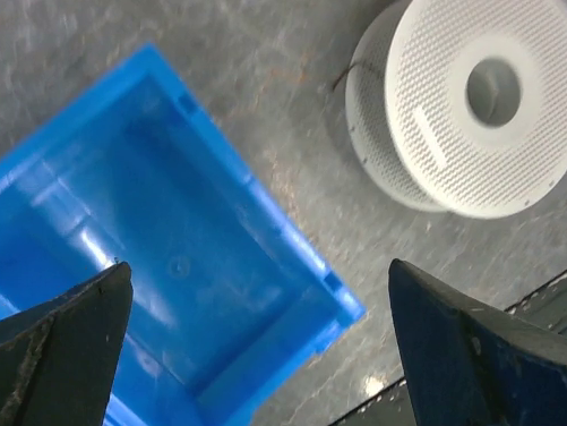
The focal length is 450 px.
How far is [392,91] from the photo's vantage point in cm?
32.6

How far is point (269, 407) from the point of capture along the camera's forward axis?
39.2cm

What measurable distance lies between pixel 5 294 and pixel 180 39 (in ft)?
0.726

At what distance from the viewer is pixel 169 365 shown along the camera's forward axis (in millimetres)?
355

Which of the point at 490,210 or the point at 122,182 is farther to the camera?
the point at 490,210

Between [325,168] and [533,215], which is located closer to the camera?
[325,168]

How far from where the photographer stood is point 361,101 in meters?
0.391

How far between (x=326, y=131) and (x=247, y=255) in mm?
126

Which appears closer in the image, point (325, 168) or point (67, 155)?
point (67, 155)

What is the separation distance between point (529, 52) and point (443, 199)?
0.140 m

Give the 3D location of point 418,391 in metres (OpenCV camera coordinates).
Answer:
(0.037, 0.049, 0.124)

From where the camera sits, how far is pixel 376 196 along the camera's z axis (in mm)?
406

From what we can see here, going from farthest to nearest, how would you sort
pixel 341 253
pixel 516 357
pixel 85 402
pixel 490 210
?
1. pixel 341 253
2. pixel 490 210
3. pixel 85 402
4. pixel 516 357

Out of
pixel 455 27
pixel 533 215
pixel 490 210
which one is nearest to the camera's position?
pixel 455 27

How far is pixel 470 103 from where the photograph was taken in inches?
14.94

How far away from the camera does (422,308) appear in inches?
4.73

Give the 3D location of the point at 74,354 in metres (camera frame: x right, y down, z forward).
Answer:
(-0.049, 0.033, 0.101)

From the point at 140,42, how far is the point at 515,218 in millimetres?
391

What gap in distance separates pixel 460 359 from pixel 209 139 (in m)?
0.184

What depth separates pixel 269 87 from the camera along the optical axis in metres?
0.365

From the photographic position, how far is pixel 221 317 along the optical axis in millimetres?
367

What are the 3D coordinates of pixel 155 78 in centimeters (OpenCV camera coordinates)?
(-6.9, -7.2, 23.5)

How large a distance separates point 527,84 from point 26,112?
1.270ft
